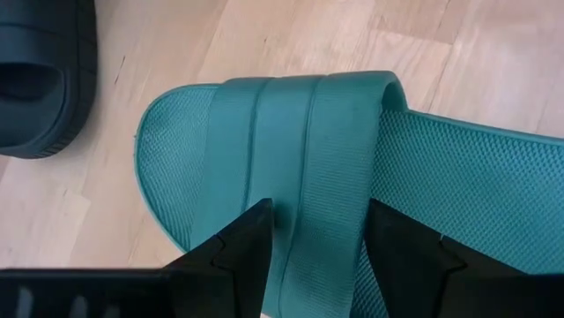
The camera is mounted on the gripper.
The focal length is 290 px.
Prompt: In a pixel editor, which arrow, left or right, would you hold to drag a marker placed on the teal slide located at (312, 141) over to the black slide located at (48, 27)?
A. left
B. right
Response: A. left

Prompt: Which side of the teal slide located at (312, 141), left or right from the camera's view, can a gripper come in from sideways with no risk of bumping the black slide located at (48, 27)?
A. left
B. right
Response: B. right

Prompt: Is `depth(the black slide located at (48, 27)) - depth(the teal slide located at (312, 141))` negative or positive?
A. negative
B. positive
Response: B. positive

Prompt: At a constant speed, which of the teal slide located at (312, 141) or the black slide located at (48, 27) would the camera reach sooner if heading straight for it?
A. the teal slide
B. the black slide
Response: A. the teal slide

